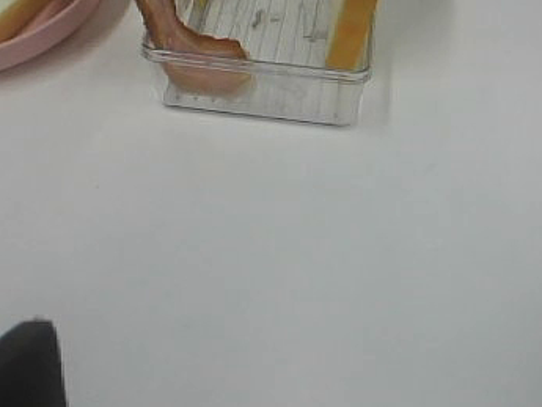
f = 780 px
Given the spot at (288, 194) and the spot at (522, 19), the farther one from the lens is the spot at (522, 19).
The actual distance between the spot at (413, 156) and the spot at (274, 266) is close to 112mm.
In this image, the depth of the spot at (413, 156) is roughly 459mm.
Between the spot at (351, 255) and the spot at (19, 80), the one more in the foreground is the spot at (351, 255).
